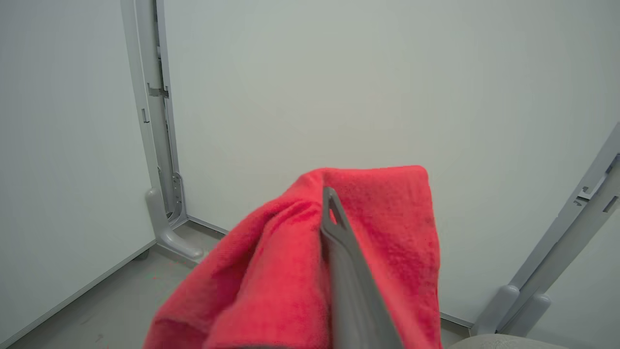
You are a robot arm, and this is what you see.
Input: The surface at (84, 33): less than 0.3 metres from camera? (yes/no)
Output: No
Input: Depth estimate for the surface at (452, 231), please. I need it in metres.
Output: About 0.531 metres
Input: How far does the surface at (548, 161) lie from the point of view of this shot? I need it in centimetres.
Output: About 42.2 centimetres
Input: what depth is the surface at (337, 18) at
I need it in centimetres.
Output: About 44.7 centimetres
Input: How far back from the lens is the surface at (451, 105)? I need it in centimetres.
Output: About 44.4 centimetres
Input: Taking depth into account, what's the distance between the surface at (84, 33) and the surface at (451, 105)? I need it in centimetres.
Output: About 69.7 centimetres
